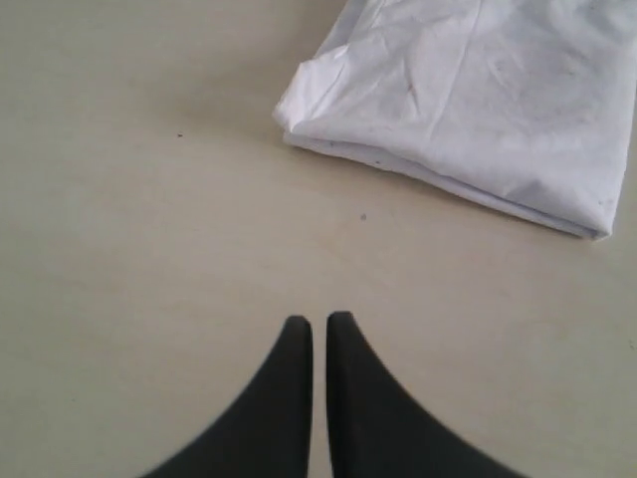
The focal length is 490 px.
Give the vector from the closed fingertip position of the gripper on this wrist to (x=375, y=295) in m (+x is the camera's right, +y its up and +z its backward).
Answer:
(0.036, -0.015, -0.196)

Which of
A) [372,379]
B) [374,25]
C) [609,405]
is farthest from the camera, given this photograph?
[374,25]

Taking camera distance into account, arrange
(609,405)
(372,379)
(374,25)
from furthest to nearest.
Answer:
(374,25), (609,405), (372,379)

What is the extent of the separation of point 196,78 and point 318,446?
0.308 metres

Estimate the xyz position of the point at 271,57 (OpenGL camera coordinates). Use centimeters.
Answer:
(-4.0, 14.0, -42.6)

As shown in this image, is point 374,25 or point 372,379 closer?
point 372,379

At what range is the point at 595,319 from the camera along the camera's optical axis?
293mm

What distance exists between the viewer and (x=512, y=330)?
296 mm

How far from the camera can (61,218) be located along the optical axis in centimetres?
37.6

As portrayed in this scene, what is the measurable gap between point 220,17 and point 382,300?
1.007 ft

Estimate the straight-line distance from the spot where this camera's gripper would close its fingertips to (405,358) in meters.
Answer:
0.190

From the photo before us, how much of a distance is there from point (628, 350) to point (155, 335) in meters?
0.287

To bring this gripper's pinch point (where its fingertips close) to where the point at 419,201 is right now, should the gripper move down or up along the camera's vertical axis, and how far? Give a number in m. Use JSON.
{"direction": "up", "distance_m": 0.046}

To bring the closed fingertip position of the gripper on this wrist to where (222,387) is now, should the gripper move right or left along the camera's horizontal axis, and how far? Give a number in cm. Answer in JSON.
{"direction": "left", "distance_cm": 6.0}

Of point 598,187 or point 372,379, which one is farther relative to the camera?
point 598,187

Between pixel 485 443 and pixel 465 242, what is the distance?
12.1cm

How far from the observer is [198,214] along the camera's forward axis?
14.27 inches

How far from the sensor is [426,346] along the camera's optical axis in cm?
29.8

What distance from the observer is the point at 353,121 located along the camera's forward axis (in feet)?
1.089

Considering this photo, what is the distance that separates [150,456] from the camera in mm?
290

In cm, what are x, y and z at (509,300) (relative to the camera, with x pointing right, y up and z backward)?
(11.9, -5.0, -30.5)

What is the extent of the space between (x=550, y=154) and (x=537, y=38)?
106mm

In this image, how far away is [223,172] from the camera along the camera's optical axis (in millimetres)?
377

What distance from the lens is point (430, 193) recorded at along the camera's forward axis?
34.5 centimetres

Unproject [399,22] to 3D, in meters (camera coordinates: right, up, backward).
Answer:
(0.063, 0.151, -0.378)

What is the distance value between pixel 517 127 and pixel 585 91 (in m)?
0.056
